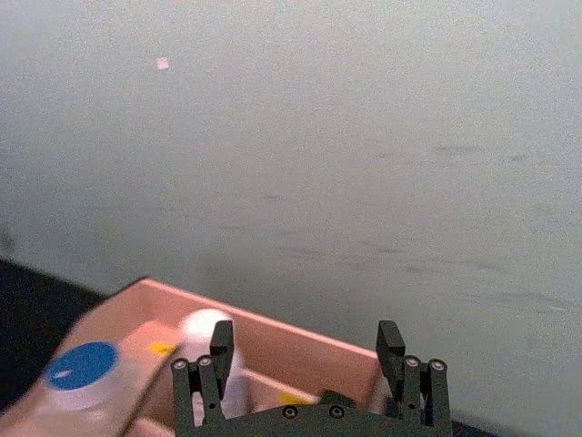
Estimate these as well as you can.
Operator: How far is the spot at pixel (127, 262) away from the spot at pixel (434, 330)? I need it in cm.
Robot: The straight-line distance between the spot at pixel (127, 262) and the spot at pixel (434, 330) is 44.9 cm.
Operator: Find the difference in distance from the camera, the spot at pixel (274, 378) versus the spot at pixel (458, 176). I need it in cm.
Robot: The distance from the camera to the spot at pixel (274, 378) minus the distance to the spot at pixel (458, 176) comes out to 4.9 cm.
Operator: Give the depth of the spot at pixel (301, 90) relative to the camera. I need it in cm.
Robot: Judging by eye, the spot at pixel (301, 90) is 33.6 cm from the camera.
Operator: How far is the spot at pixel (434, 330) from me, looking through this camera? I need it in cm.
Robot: From the viewpoint of this photo, the spot at pixel (434, 330) is 37.1 cm away.
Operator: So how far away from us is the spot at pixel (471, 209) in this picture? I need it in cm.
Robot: Looking through the camera, the spot at pixel (471, 209) is about 31.2 cm away.
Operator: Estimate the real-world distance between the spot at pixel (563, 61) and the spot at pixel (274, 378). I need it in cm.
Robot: The real-world distance between the spot at pixel (563, 61) and the spot at pixel (274, 378) is approximately 35.5 cm.
